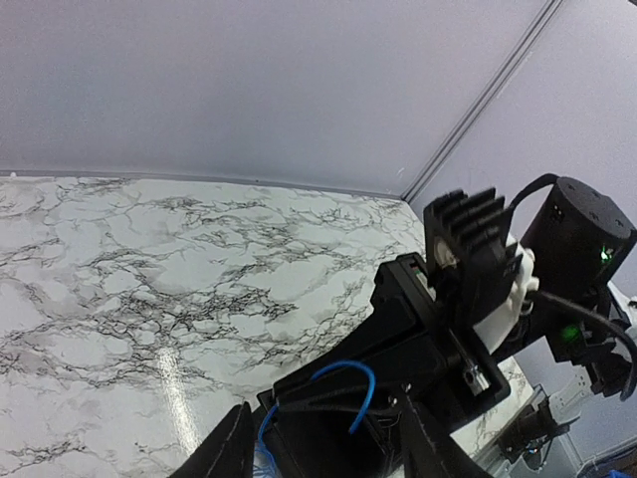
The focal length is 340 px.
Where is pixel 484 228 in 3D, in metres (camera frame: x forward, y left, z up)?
(0.100, -0.051, 0.005)

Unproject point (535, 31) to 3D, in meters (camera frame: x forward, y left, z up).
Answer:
(0.693, -0.601, 0.609)

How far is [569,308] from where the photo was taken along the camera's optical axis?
0.501ft

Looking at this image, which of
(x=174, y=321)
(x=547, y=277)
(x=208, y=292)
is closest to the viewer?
(x=547, y=277)

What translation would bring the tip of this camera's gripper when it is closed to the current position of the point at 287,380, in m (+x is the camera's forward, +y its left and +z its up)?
(0.063, 0.020, -0.013)

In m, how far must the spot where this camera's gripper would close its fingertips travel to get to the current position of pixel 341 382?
0.06

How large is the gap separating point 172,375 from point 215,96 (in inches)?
18.84

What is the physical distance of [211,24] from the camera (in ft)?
1.47

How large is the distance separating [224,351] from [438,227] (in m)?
0.41

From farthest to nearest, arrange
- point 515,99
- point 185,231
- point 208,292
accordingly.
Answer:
1. point 515,99
2. point 185,231
3. point 208,292

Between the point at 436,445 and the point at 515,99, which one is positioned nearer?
the point at 436,445

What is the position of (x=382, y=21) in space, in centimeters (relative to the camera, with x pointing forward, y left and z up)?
(56.7, -11.6, 45.0)

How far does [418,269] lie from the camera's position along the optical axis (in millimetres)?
183

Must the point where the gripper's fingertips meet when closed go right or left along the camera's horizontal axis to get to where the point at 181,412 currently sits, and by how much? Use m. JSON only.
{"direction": "left", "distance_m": 0.179}

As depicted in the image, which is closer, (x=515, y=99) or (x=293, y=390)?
(x=293, y=390)

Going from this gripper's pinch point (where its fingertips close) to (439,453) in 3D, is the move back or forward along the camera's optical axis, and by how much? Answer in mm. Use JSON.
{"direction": "back", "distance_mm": 31}

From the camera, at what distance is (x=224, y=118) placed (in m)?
0.61

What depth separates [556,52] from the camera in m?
0.67

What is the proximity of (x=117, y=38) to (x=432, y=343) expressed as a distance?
0.58 m

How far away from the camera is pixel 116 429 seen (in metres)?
0.30

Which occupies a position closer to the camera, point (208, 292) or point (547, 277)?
point (547, 277)

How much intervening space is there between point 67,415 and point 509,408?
32.10 inches

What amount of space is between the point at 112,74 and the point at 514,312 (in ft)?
2.01

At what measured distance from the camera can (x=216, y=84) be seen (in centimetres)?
54.2

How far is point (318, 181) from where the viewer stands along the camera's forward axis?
87.6cm

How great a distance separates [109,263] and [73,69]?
0.33 metres

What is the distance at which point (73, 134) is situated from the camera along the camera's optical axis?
0.47 m
